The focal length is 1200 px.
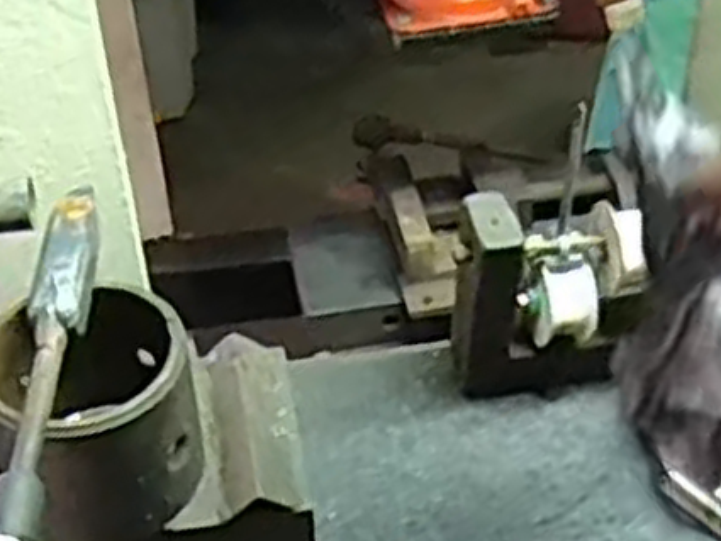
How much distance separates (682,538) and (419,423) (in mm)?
167

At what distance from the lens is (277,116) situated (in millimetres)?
2782

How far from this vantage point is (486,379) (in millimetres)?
753

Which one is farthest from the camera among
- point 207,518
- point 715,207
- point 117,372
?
point 207,518

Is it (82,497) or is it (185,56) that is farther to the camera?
(185,56)

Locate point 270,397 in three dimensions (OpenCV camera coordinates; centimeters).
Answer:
(-5.0, 7.1, 66.3)

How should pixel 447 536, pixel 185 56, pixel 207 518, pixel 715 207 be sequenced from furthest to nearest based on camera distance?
pixel 185 56 > pixel 447 536 > pixel 207 518 > pixel 715 207

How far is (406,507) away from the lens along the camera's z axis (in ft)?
2.330

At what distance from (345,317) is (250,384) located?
41.0 centimetres

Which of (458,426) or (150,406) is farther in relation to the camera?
(458,426)

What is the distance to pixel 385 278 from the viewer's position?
1.059 metres

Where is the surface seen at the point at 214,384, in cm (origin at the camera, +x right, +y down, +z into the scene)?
(-8.2, 6.4, 67.1)

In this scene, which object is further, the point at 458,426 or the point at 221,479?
the point at 458,426

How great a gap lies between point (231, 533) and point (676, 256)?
27.8 cm

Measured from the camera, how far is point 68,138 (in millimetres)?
789

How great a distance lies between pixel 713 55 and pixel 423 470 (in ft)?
2.061

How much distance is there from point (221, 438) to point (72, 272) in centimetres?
18.1

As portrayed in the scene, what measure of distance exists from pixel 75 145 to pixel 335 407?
247 mm

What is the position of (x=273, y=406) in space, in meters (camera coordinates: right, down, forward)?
(-0.048, 0.075, 0.660)

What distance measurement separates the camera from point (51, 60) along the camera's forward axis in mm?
752

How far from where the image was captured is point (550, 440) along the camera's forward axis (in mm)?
738

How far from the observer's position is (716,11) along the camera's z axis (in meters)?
1.150

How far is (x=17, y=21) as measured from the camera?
72.9cm
